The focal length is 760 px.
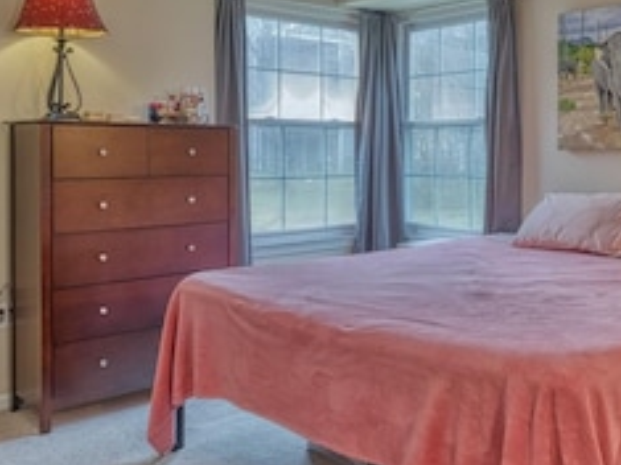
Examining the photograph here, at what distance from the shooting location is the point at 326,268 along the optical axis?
3077mm

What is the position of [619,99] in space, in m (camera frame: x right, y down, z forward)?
(1.56, -0.67, 3.59)

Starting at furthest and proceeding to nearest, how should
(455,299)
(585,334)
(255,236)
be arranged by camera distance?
(255,236)
(455,299)
(585,334)

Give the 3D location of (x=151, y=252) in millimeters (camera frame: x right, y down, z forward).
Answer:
(-670, 73, 3713)

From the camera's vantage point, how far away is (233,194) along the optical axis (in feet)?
12.9

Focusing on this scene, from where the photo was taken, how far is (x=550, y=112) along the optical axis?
158 inches

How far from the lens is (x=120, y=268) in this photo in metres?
3.64

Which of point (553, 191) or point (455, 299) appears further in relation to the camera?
point (553, 191)

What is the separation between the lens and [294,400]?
2.38 m

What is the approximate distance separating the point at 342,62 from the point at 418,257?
2.14 metres

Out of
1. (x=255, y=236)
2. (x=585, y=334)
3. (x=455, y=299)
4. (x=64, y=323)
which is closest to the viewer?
(x=585, y=334)

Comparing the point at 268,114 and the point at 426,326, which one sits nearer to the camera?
the point at 426,326

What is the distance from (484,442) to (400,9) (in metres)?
3.75

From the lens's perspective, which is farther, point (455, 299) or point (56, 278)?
point (56, 278)

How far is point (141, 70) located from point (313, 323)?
7.43 ft

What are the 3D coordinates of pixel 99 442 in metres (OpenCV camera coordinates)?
(-0.79, 0.82, 3.38)

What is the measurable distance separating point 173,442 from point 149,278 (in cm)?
84

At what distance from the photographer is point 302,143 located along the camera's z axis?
492 cm

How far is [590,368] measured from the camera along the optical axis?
65.3 inches

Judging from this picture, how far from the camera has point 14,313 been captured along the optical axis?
3840mm

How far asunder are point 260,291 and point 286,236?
2207 millimetres

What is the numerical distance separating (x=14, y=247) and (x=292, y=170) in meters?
1.68

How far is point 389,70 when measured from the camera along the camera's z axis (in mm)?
4993
